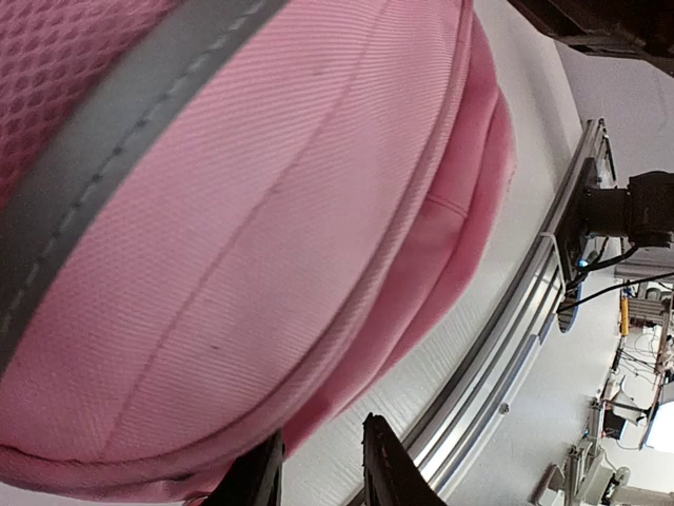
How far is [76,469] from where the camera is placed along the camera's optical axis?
4.4cm

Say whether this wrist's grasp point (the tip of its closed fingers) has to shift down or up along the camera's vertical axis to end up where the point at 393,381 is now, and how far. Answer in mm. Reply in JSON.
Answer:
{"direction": "down", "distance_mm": 36}

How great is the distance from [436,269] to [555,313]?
32.8 centimetres

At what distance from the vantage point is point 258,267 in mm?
60

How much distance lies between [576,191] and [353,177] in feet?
1.43

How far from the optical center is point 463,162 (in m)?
0.13

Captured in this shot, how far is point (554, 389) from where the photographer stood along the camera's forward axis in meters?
0.40

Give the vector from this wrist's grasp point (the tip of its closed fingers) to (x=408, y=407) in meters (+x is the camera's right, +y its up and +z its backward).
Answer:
(0.056, -0.062, -0.139)

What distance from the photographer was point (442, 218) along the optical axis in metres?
0.13

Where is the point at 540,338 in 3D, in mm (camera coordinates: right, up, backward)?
(231, -100, -334)

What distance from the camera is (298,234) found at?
6.4 centimetres

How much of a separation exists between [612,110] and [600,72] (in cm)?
6.5

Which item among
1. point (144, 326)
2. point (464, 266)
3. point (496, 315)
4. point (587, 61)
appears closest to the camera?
point (144, 326)

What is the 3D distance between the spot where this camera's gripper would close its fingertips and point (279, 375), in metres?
0.04

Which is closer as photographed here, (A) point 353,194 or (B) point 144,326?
(B) point 144,326

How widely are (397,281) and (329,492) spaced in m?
0.17

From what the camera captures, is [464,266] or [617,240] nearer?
[464,266]

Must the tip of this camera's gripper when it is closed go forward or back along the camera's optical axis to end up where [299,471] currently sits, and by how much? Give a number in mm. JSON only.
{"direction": "forward", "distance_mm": 90}

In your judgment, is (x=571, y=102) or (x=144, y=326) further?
(x=571, y=102)

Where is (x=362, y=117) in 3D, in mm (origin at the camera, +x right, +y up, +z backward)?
(7, 25, -68)

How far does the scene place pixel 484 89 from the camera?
0.13 meters

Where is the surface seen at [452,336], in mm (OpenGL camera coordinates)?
(94, -68, -255)

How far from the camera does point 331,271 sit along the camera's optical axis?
72 mm

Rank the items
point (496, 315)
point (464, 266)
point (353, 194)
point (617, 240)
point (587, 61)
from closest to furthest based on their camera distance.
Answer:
point (353, 194), point (464, 266), point (496, 315), point (587, 61), point (617, 240)

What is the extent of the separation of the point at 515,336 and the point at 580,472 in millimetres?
627

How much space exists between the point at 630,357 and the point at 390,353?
3829 mm

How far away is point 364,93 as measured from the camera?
2.62 inches
